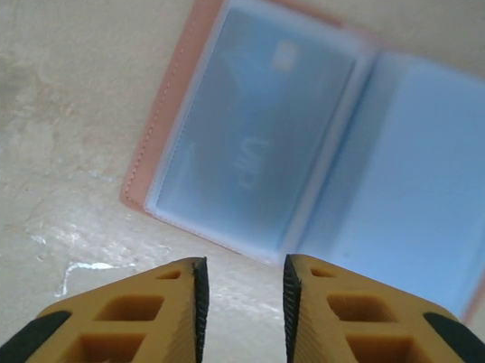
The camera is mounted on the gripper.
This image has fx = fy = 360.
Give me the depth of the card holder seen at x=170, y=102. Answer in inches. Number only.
6.0
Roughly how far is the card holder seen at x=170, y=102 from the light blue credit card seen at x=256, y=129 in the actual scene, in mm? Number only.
39
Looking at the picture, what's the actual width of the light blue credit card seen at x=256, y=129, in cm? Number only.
6.6
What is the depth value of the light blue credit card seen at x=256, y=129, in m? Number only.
0.145
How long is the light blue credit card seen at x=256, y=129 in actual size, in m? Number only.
0.102
